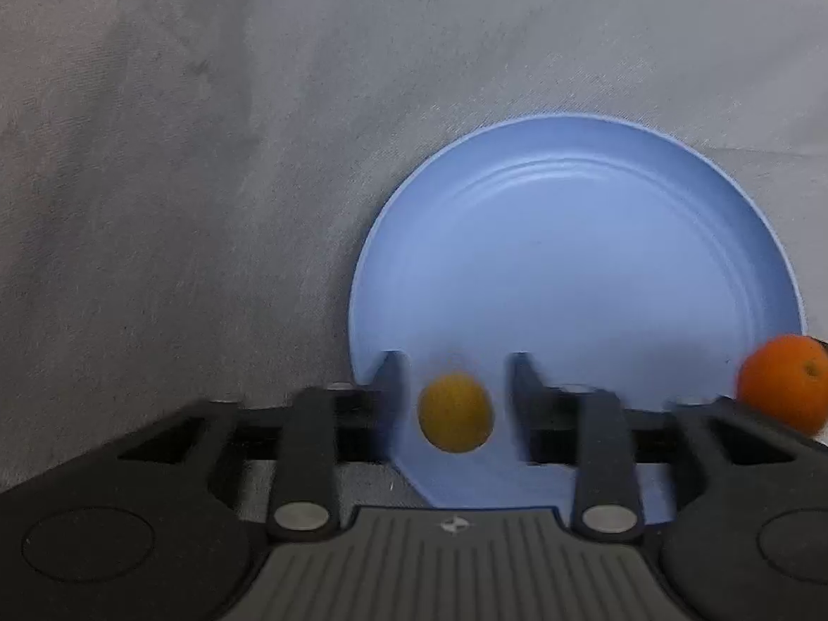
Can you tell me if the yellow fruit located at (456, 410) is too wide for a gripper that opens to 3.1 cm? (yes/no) No.
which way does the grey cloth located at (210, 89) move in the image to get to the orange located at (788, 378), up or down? Down.
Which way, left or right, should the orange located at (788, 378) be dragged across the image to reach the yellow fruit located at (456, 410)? Left.
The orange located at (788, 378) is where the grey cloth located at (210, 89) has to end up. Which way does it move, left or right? Right.
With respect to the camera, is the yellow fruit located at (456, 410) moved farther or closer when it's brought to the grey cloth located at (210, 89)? Farther.
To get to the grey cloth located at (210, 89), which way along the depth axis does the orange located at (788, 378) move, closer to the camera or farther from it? Farther.
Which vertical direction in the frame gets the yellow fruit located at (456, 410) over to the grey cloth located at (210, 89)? Up.
